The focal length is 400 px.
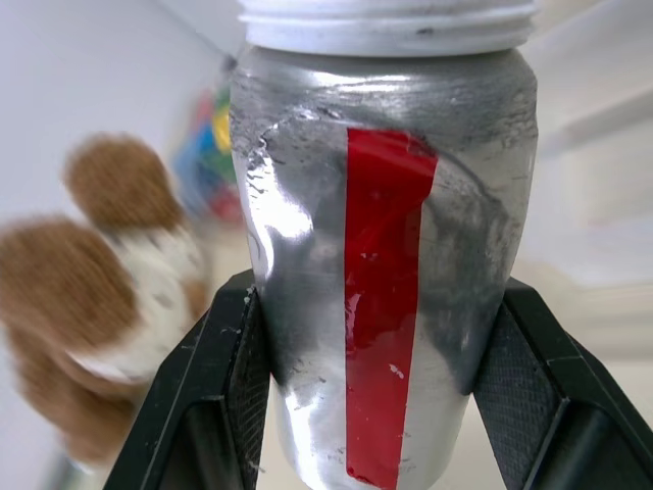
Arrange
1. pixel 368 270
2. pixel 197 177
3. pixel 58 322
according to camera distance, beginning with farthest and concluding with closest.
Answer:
pixel 197 177
pixel 58 322
pixel 368 270

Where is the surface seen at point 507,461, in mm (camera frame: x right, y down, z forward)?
(33, 39, 71)

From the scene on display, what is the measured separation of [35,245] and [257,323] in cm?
20.5

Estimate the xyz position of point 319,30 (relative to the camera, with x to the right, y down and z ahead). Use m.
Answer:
(-0.001, -0.029, 0.054)

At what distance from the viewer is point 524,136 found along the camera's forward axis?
59 millimetres

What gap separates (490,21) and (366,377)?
58mm

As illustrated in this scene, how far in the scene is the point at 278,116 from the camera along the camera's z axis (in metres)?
0.058

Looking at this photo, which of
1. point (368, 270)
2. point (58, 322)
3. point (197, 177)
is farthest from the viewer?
point (197, 177)

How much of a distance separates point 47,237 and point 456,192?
0.240m

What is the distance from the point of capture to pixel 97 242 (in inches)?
9.31

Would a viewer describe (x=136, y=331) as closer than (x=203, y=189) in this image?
Yes

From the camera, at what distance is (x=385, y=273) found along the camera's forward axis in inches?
2.37

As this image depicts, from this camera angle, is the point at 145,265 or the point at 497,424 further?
the point at 145,265

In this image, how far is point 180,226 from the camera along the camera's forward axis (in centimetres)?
29.0

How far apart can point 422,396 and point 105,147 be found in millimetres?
284

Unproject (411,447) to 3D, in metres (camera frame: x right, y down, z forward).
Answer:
(0.018, 0.042, 0.082)

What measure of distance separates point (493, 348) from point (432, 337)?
0.69 inches

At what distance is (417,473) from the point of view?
0.089 metres

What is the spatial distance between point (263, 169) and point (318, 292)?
0.069 ft

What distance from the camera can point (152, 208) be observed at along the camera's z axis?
0.277m

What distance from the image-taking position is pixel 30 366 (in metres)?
0.267

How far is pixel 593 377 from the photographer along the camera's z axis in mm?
60

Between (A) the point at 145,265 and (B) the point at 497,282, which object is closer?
(B) the point at 497,282
